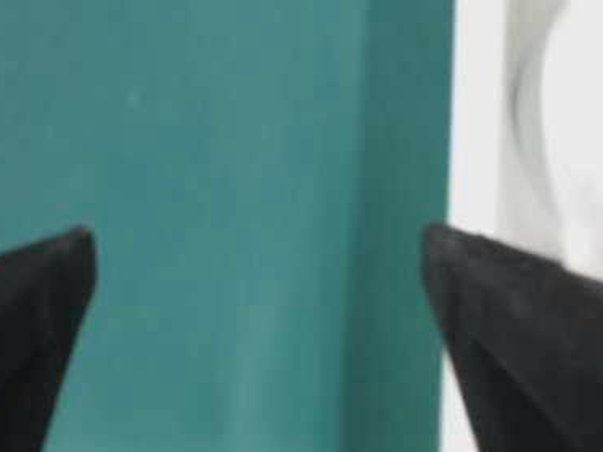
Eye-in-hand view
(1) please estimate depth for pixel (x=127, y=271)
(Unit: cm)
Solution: 24.4 cm.
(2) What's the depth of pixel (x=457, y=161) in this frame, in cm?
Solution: 21.8 cm.
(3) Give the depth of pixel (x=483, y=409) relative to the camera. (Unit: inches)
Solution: 5.2 in.
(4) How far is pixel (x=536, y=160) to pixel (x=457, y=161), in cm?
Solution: 5.0 cm.
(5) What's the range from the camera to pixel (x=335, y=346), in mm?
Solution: 250 mm.
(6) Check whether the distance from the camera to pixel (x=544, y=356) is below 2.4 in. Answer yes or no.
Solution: No.
